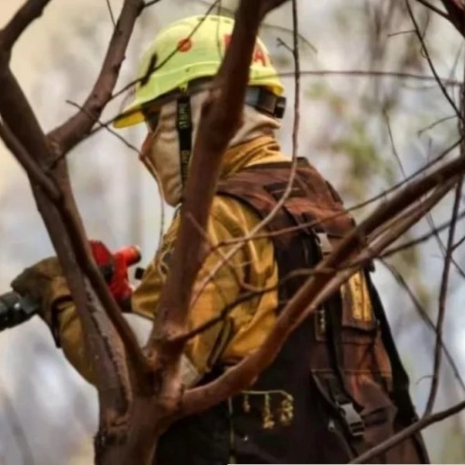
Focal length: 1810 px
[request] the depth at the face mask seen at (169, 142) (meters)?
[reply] Its depth is about 3.392 meters.
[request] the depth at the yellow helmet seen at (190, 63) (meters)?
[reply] Its depth is about 3.427 meters.
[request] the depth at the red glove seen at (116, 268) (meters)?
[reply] Its depth is about 3.429 meters.
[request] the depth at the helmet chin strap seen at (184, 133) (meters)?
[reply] Its depth is about 3.333 meters.
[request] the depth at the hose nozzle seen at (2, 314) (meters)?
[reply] Its depth is about 3.409 meters.
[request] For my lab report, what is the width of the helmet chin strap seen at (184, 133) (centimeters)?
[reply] It measures about 2.4 centimeters.
